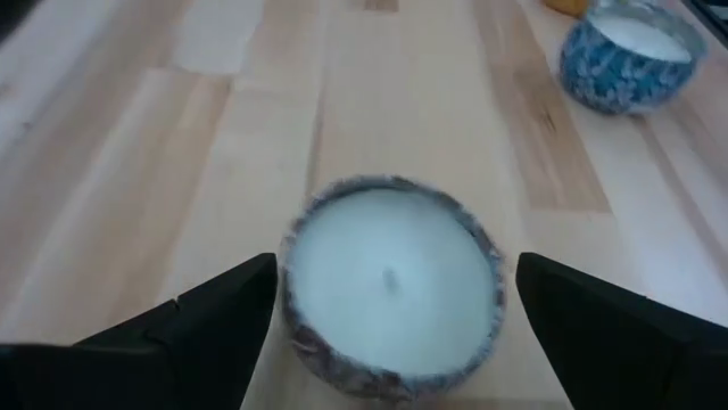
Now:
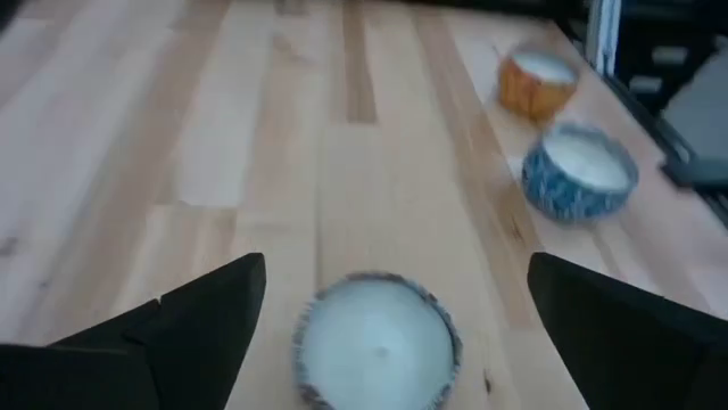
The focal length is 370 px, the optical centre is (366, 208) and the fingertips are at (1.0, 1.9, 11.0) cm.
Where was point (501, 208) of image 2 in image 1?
[532, 98]
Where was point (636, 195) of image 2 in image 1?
[693, 84]
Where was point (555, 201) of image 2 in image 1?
[597, 80]
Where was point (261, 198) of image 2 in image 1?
[262, 69]
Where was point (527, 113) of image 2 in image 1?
[571, 13]
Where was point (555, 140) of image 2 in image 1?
[602, 14]
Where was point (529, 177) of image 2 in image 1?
[568, 56]
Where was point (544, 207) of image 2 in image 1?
[582, 94]
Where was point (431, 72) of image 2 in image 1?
out of view
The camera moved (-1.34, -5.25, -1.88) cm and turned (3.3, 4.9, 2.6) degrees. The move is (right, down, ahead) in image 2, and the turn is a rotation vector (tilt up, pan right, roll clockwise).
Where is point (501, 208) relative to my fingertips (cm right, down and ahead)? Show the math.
In image 1: (532, 98)
Lens distortion: small
Corrected for the turn = (532, 98) rotated by (-3.3, -4.9, -2.6) degrees = (489, 118)
Shift in y = 118 - 208 = -90 px
Pixels from centre = 118 - 208 = -90 px
Depth = (focal length × move down - pixels from centre × move ahead) / shift = (370 × (-5.25) - (-90) × (-1.88)) / (-90) = (-1942.5 - 169.2) / (-90) = -2111.7 / (-90) = 23.5 cm
Right of the camera = (x - centre x) × depth / focal length = (501 - 366) × 23.5 / 370 = 8.6 cm
Down from the camera = (y - centre y) × depth / focal length = (208 - 208) × 23.5 / 370 = 0.0 cm
Offset = (right, down, depth) - fingertips = (8.6, 0.0, 23.5) - (1.0, 1.9, 11.0) = (7.6, -1.9, 12.5) cm
If I closed now, would that point be between the fingertips? no
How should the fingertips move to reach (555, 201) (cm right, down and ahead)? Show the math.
In image 1: (597, 80)
Lens distortion: small
Corrected for the turn = (597, 80) rotated by (-3.3, -4.9, -2.6) degrees = (546, 100)
Shift in y = 100 - 201 = -101 px
Pixels from centre = 100 - 208 = -108 px
Depth = (focal length × move down - pixels from centre × move ahead) / shift = (370 × (-5.25) - (-108) × (-1.88)) / (-101) = (-1942.5 - 203.04) / (-101) = -2145.54 / (-101) = 21.2 cm
Right of the camera = (x - centre x) × depth / focal length = (555 - 366) × 21.2 / 370 = 10.8 cm
Down from the camera = (y - centre y) × depth / focal length = (201 - 208) × 21.2 / 370 = -0.4 cm
Offset = (right, down, depth) - fingertips = (10.8, -0.4, 21.2) - (1.0, 1.9, 11.0) = (9.8, -2.3, 10.2) cm
If I closed now, would that point be between the fingertips? no
